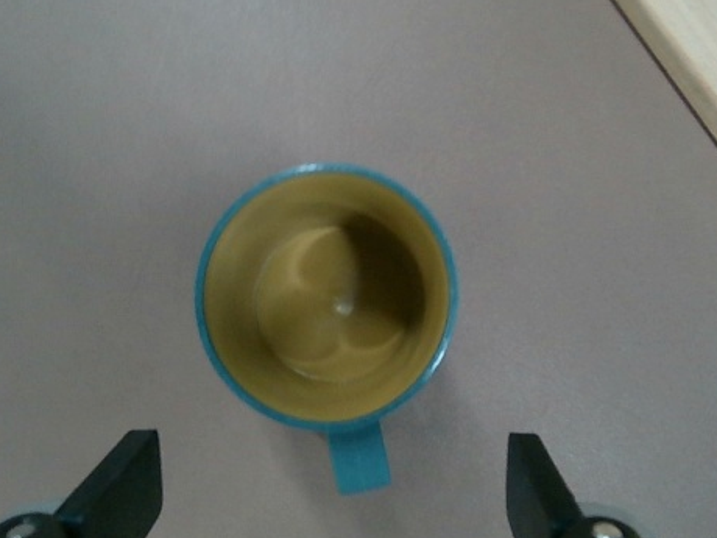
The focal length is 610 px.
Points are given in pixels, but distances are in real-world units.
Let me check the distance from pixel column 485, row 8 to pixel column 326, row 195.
Around 5.8 inches.

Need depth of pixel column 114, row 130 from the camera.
Around 11.5 inches.

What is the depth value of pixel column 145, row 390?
Around 11.0 inches.

